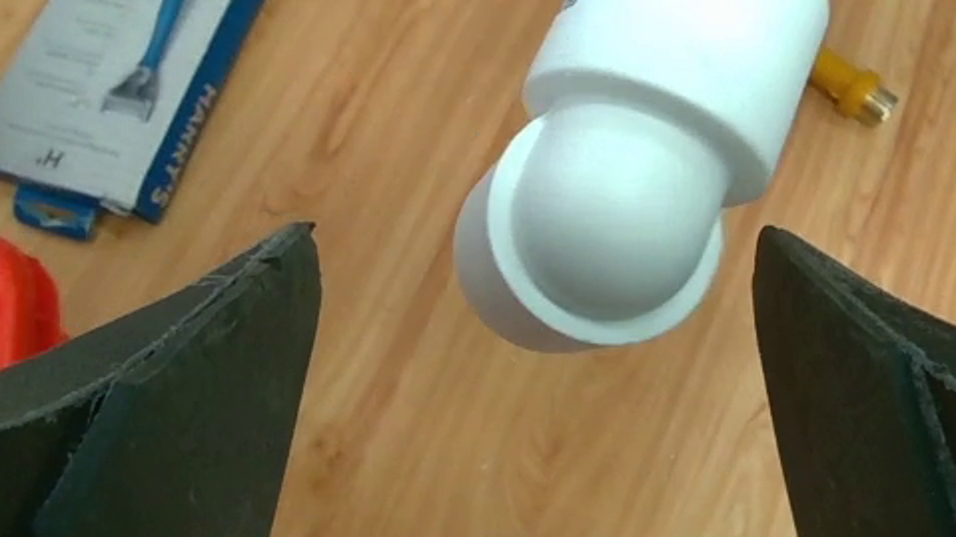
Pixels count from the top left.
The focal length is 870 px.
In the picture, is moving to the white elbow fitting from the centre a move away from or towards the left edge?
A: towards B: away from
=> B
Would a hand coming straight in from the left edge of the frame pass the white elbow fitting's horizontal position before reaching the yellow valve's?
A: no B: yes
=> B
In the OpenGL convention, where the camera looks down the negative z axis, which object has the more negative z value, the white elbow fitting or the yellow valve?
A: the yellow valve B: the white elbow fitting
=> A
